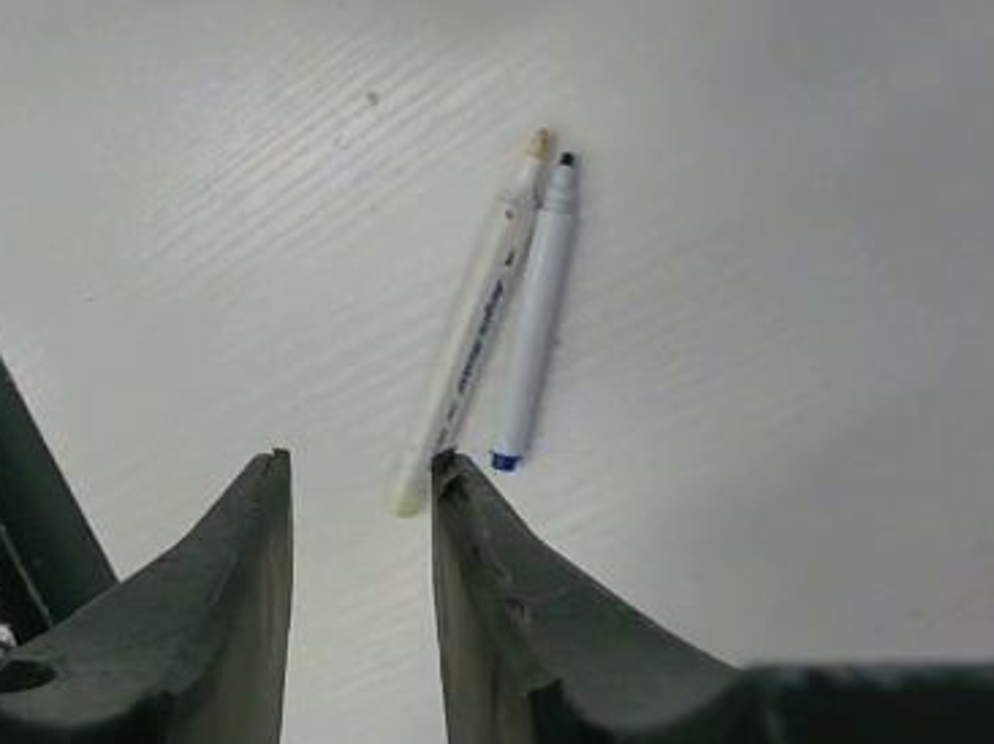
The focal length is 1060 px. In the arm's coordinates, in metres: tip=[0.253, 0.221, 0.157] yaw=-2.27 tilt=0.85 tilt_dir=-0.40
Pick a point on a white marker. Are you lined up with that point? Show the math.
White marker: at (492, 275)
Where the gripper would land, going straight down: (534, 364)
Offset right in the picture ≈ -0.011 m
Offset up in the picture ≈ 0.024 m
Picture right, in the arm's axes = (cos(yaw), sin(yaw)) = (cos(-2.27), sin(-2.27)) = (-0.644, -0.765)
Picture up, in the arm's axes = (-sin(yaw), cos(yaw)) = (0.765, -0.644)
Move = offset right * picture right + offset up * picture up = -0.011 * (-0.644, -0.765) + 0.024 * (0.765, -0.644) = (0.025, -0.007) m
New position = tip + move = (0.253, 0.221) + (0.025, -0.007) = (0.278, 0.214) m
Length of the move = sqrt(0.025^2 + (-0.007)^2) = 0.026 m
Lined up (within 0.02 m)? 0.026 >= 0.02, so no
